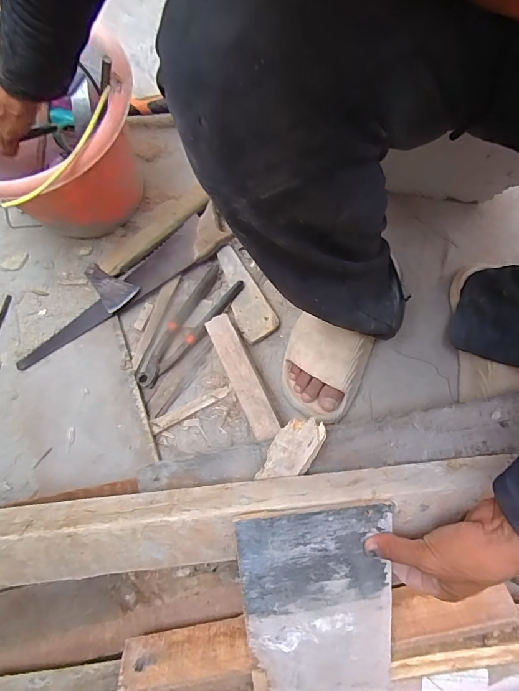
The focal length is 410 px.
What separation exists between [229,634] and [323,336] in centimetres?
38.6

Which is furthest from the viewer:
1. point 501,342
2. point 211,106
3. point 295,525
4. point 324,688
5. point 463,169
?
point 463,169

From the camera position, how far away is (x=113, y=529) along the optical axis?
38.2 cm

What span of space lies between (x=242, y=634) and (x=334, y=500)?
0.217 m

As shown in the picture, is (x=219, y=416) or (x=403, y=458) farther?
(x=219, y=416)

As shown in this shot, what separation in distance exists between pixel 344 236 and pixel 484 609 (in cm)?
45.3

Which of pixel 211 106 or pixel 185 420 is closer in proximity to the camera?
pixel 211 106

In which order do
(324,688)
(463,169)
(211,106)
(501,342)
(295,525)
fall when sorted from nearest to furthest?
(211,106), (295,525), (324,688), (501,342), (463,169)

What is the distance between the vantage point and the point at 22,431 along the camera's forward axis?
653 millimetres

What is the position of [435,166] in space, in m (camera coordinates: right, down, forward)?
(0.269, -0.268, 0.604)

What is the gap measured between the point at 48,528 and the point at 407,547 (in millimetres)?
330

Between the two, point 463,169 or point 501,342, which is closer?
point 501,342

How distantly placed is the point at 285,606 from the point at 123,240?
59.7 centimetres

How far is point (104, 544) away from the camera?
1.277 ft

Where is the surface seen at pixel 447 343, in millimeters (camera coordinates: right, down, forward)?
(300, -3, 619)

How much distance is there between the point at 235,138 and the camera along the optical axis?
21.6 cm

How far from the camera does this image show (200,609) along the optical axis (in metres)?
0.497

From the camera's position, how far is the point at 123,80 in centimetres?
56.1

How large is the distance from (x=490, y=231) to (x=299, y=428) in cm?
50.0

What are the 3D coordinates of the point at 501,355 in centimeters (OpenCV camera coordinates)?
(31.7, 1.3, 50.3)

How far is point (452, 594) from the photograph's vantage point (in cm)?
33.2

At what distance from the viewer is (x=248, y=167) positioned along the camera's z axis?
0.752ft

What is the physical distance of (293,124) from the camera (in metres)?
0.211
